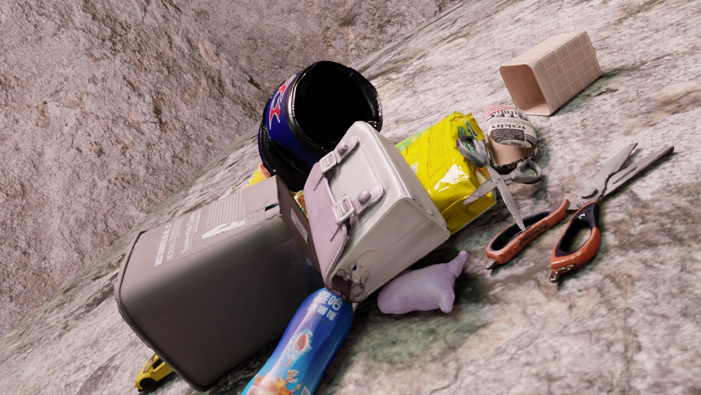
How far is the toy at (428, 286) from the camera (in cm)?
54.2
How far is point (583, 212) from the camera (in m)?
0.51
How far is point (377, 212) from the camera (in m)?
0.55
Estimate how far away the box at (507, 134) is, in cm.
72.4
